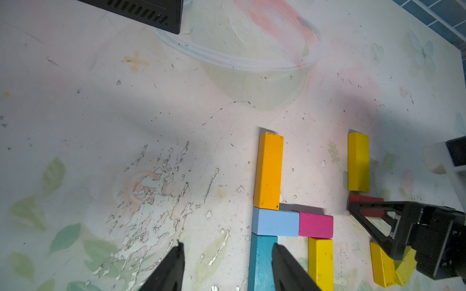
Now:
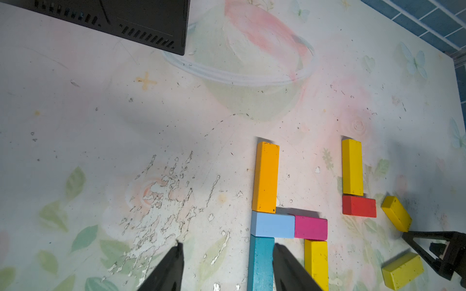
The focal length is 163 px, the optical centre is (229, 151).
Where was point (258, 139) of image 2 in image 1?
[260, 129]
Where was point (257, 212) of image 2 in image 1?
[259, 209]
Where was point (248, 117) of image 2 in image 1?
[250, 106]
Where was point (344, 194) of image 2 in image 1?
[349, 190]
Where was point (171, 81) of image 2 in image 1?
[164, 63]
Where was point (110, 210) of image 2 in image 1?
[94, 207]
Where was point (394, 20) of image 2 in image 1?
[403, 6]
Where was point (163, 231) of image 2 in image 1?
[156, 230]
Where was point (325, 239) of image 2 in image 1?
[330, 237]
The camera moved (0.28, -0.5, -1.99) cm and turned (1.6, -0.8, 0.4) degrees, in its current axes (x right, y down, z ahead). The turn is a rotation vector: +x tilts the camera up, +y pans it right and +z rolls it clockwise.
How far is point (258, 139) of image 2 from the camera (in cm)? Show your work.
Same point in image 1: (260, 129)
Lens distortion: small
Corrected for the turn = (260, 129) rotated by (-1.6, 0.8, -0.4) degrees = (262, 133)
Shift in y = 133 − 139 = -6 px, too small to triangulate
Depth by eye ≈ 24.3 cm
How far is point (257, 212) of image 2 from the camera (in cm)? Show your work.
Same point in image 1: (259, 209)
Lens distortion: small
Corrected for the turn = (259, 209) rotated by (-1.6, 0.8, -0.4) degrees = (262, 214)
Shift in x = 262 − 257 = 5 px, too small to triangulate
Depth by eye ≈ 21.2 cm
